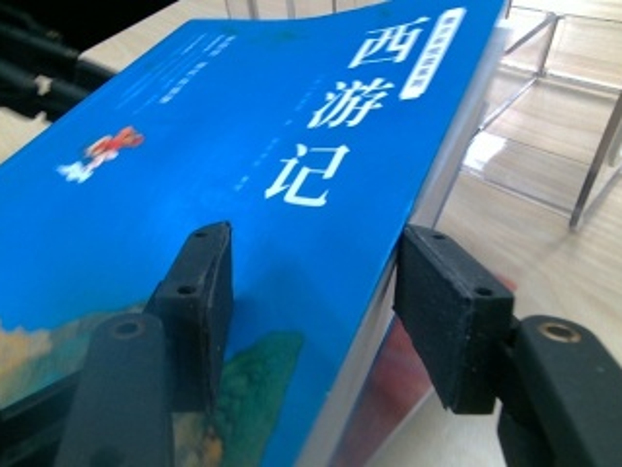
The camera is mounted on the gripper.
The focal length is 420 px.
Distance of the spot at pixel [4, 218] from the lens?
15.3 centimetres.
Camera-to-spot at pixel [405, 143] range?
12.3 centimetres.
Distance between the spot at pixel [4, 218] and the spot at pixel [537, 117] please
30.3 centimetres.
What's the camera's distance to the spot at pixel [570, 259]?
21.6 centimetres.
